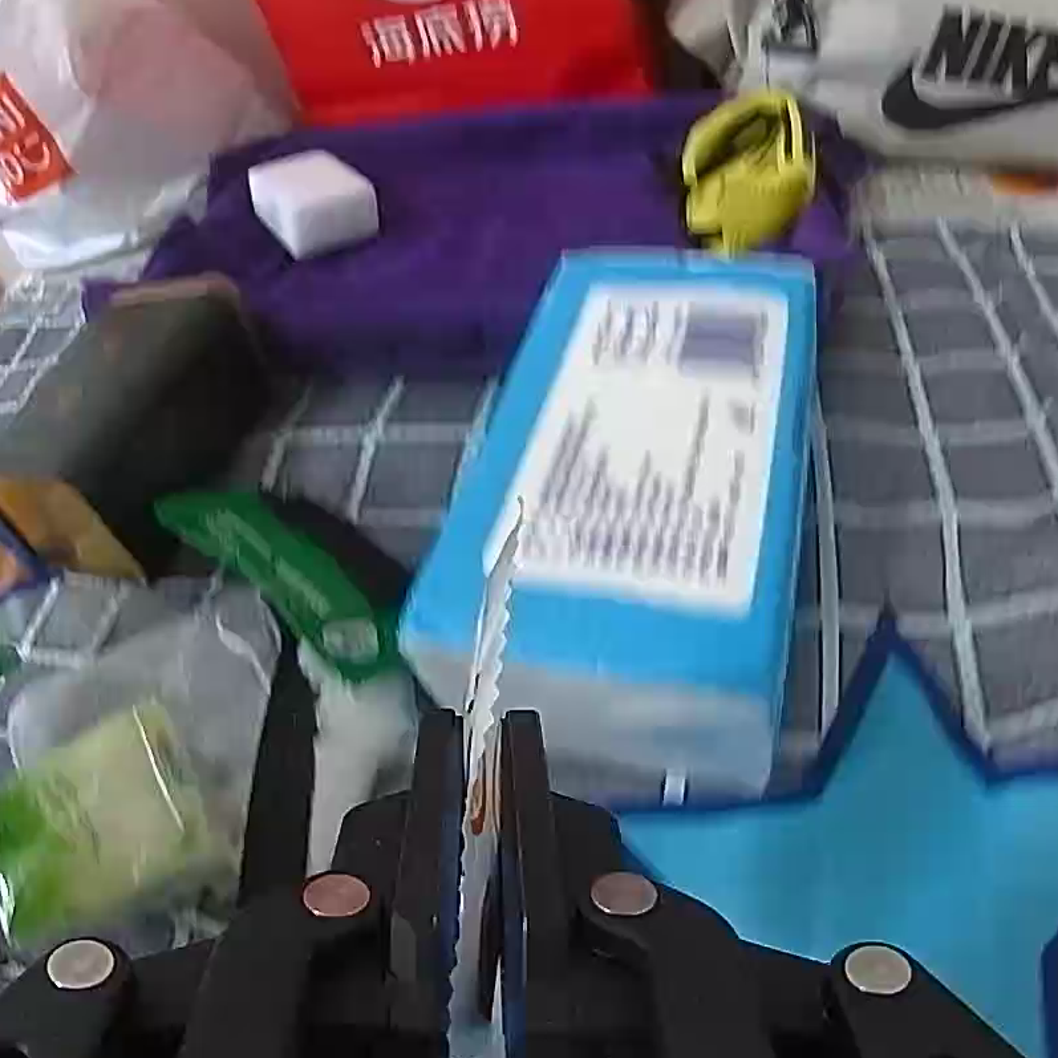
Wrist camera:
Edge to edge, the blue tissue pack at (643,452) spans 9.0 cm.
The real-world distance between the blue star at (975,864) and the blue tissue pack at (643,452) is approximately 13.9 cm.
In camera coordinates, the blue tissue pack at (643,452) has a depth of 20.8 cm.
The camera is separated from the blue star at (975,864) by 16.4 cm.
